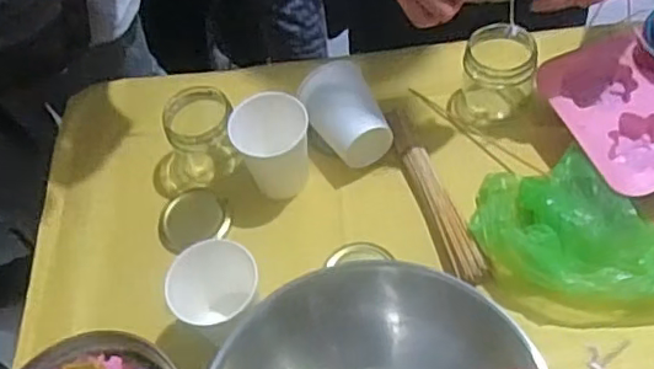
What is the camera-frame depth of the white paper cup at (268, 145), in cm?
67.6
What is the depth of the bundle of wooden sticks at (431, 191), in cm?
65.8
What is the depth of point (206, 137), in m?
0.655
